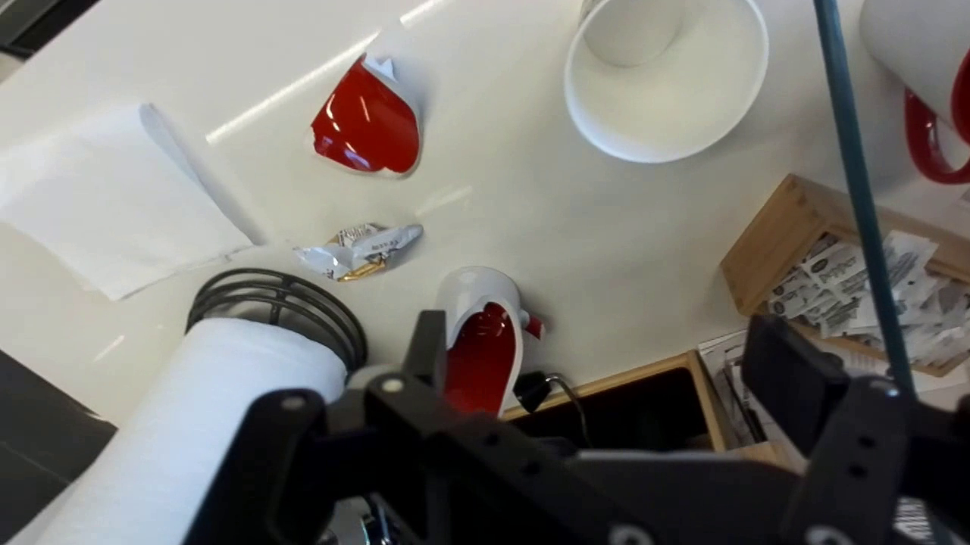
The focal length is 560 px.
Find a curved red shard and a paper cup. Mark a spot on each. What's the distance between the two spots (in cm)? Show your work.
Curved red shard: pixel (367, 124), depth ≈ 37.0 cm
Paper cup: pixel (674, 129), depth ≈ 33.6 cm
Gap in the image plane ≈ 19.3 cm
Depth gap = 37.0 − 33.6 = 3.4 cm
Distance = √(gap in the image plane² + depth gap²) = √(19.3² + 3.4²) = 19.6 cm
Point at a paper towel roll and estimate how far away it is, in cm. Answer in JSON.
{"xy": [190, 425], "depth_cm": 37.8}
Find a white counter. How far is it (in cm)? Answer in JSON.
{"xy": [598, 220], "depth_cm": 43.2}
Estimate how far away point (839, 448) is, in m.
0.090
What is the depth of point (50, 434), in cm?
105.2
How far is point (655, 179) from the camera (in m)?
0.407
